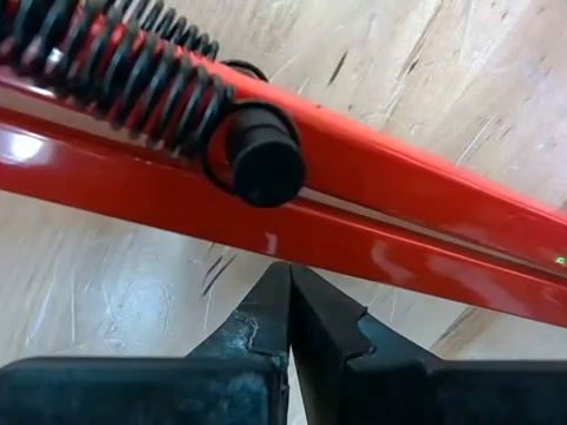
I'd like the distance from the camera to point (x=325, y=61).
91 mm

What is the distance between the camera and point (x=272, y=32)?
87 mm

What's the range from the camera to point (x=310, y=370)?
82 mm

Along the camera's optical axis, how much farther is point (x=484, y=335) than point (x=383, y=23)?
35 mm

